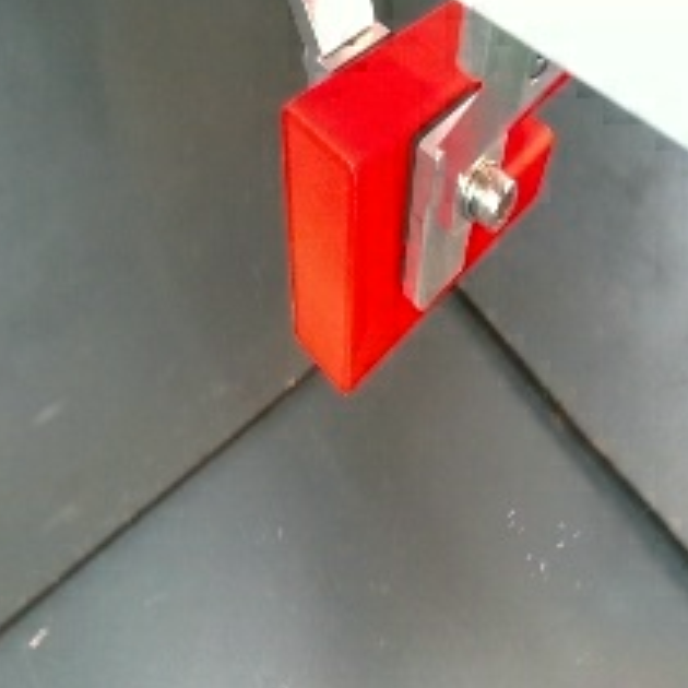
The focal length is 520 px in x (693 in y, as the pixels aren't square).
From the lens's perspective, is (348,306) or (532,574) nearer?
(348,306)

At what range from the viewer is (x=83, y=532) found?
22.8cm

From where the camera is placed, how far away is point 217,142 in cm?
23.6

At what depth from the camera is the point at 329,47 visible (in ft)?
0.45

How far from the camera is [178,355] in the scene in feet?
0.78

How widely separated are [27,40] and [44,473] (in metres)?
0.13

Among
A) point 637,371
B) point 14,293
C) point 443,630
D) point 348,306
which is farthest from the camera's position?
point 637,371

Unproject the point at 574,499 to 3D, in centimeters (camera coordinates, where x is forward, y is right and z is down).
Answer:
(25.6, 11.7, 5.9)

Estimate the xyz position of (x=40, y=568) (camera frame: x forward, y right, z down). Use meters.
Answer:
(0.221, -0.129, 0.072)

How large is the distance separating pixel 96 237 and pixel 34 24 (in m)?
0.06

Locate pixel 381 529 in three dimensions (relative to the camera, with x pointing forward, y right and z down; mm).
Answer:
(246, 18, 67)

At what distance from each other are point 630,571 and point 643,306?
3.82 inches

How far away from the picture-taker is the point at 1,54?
0.19 m

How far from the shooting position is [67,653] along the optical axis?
0.22 m

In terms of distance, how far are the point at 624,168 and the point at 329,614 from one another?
0.22 meters

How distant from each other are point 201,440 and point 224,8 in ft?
0.49

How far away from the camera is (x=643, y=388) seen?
24.7 cm

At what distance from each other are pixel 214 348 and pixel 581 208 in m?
0.20

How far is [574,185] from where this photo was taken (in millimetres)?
266

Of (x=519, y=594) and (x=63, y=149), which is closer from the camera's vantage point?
(x=63, y=149)

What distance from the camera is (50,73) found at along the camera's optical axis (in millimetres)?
202

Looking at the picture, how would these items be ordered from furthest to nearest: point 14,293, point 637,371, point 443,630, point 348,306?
point 637,371 → point 443,630 → point 14,293 → point 348,306

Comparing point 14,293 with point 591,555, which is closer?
point 14,293
